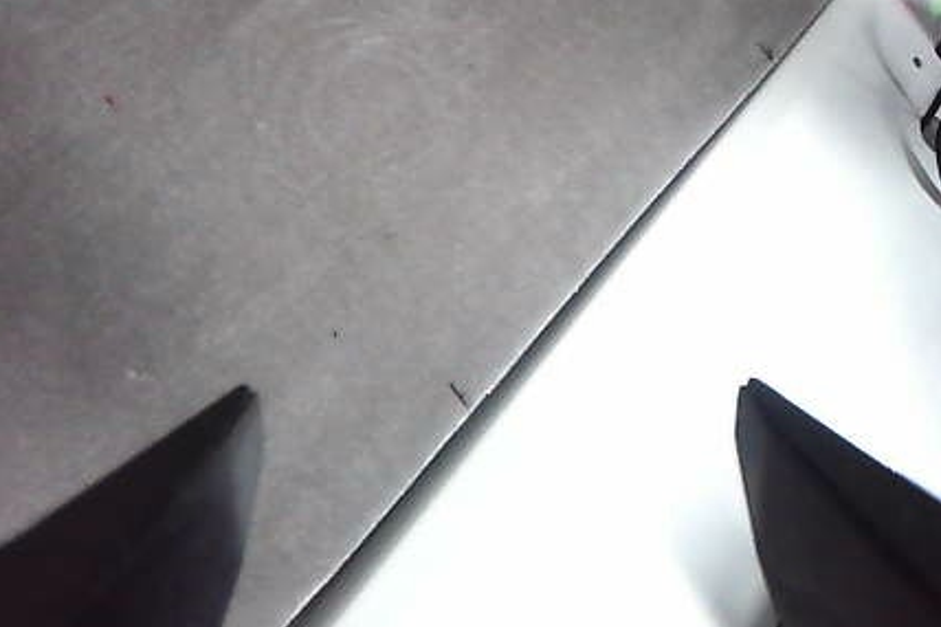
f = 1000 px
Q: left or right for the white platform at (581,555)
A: The answer is right.
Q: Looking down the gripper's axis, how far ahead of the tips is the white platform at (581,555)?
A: About 16 centimeters, forward only.
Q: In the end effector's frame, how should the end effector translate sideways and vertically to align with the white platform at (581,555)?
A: Move 2 centimeters to the right and 16 centimeters down.
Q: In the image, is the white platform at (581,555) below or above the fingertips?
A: The white platform at (581,555) appears below the fingertips in the image.
